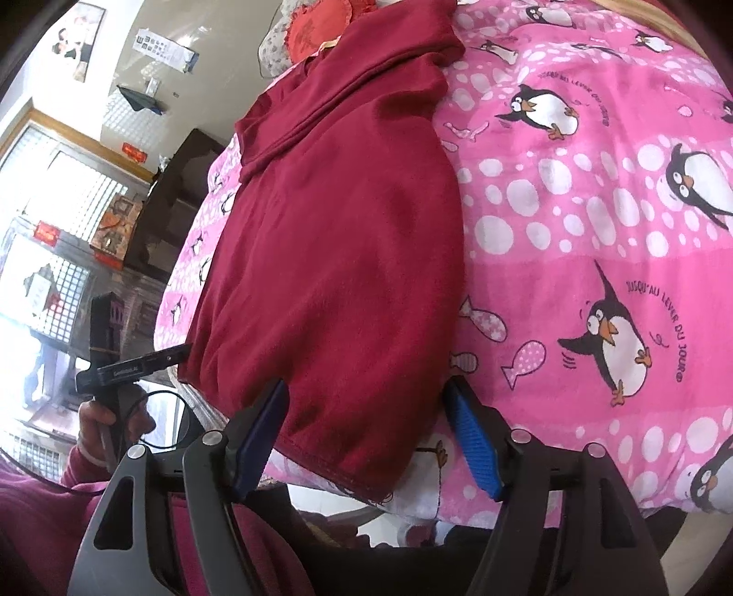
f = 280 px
* **straight-line distance point x=175, y=121 to point x=205, y=184 (centimeters):** 67.4
* **point x=128, y=301 depth (from camera) (centimeters):** 167.1
* **point x=534, y=156 camera depth (centimeters):** 11.4
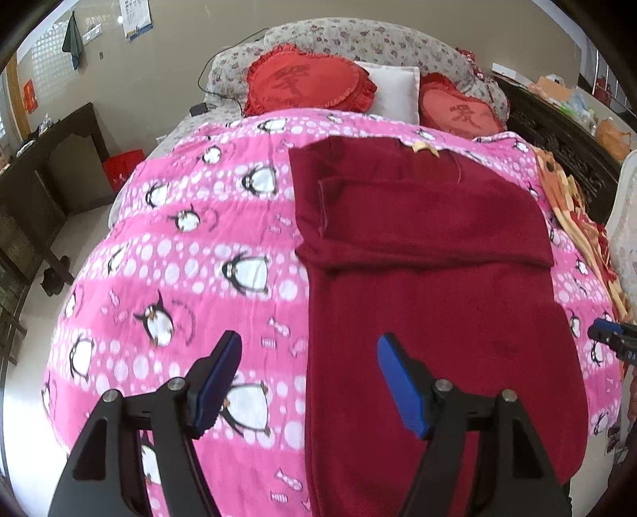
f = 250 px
* **straight-line distance the red bag at x=122, y=169 to the dark red garment at x=430, y=286 (centimeters):** 171.6
* **the white pillow at x=392, y=90 depth (from camera) (centimeters):** 59.5
* **the red bag at x=122, y=169 camera depth (centimeters):** 111.4
